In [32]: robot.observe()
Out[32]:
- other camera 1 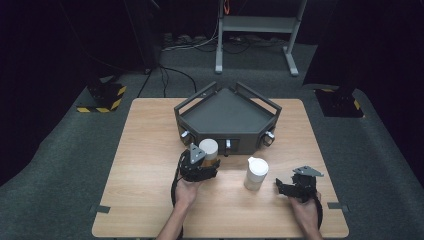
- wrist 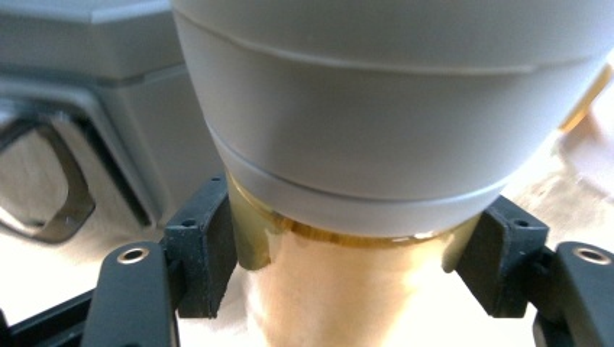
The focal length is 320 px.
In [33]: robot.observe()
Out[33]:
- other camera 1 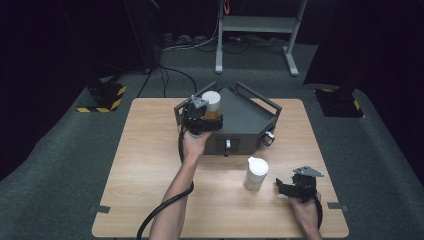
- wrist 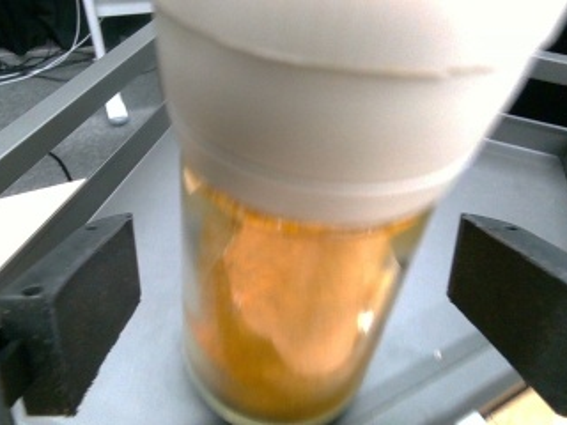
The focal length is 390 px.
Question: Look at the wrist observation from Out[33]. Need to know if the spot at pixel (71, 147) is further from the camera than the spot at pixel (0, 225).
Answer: Yes.

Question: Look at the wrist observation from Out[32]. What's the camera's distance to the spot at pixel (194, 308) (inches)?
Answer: 3.0 in.

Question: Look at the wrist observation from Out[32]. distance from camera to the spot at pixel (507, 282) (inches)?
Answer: 2.9 in.

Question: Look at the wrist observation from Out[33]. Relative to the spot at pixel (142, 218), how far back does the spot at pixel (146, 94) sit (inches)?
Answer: 51.3 in.

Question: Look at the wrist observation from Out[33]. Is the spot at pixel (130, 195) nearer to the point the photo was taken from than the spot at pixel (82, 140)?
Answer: Yes.

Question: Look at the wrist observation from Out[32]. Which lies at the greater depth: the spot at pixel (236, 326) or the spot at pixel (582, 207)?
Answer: The spot at pixel (582, 207).

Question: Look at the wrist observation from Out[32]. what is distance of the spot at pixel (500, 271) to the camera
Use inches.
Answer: 2.9 in.

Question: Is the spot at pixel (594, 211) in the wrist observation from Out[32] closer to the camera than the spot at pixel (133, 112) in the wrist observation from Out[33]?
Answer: Yes.

